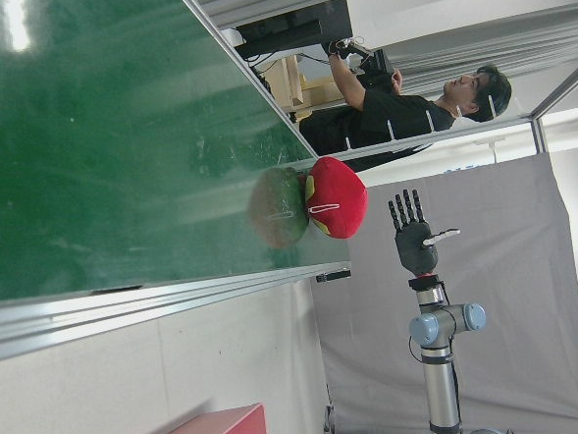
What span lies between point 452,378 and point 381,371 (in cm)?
55.7

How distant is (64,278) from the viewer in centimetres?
19.4

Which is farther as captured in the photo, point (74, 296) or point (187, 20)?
point (187, 20)

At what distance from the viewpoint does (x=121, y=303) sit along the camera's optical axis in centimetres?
23.7

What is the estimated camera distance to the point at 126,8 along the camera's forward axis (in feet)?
0.934

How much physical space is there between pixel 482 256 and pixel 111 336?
1.461 m

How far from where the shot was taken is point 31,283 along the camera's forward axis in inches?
6.95

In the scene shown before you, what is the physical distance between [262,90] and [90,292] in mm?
493

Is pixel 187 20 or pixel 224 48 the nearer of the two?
pixel 187 20

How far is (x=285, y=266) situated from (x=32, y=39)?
44.8cm

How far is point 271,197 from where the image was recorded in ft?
1.918

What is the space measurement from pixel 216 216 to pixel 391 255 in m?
1.464

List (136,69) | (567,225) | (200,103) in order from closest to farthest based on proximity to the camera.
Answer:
(136,69) → (200,103) → (567,225)

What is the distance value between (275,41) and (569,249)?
1246mm

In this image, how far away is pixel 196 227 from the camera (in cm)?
33.6

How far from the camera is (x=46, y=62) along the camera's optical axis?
0.665ft

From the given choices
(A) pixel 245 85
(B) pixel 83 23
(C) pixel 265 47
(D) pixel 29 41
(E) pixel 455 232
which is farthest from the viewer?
(E) pixel 455 232

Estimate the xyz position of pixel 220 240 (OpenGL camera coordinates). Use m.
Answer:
(-0.058, -0.019, -0.379)

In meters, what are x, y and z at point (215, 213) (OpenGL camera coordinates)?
(-0.062, 0.003, -0.379)

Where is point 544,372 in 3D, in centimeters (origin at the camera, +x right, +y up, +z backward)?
(89.7, -54.7, -159.9)

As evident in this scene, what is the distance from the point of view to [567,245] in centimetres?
161.1

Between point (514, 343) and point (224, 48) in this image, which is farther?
point (514, 343)

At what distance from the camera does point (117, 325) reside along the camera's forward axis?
0.752 ft
